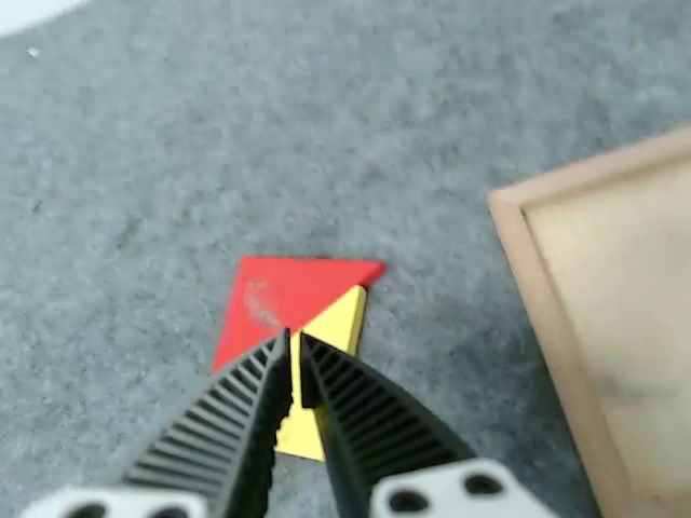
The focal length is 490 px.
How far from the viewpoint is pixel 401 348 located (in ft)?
0.626

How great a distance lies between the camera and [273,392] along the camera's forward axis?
10.6cm

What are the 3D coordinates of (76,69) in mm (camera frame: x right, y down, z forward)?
(-190, -136, 343)

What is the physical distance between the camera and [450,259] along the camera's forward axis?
0.195 m

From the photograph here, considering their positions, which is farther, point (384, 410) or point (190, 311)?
point (190, 311)

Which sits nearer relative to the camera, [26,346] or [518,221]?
[518,221]

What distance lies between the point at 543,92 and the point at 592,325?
0.102 m

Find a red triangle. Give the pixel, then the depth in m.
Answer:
(284, 292), 0.203 m

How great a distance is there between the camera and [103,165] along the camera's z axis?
0.972 ft

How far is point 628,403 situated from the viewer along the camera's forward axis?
0.146m

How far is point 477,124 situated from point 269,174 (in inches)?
4.06

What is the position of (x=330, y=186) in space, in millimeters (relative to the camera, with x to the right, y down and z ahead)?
(-8, -37, 230)

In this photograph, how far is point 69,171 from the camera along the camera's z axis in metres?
0.305

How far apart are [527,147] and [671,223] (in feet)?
0.209

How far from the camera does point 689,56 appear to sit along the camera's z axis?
0.602ft

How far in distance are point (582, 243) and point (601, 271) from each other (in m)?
0.011

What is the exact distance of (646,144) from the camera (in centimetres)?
16.7

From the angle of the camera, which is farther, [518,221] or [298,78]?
[298,78]
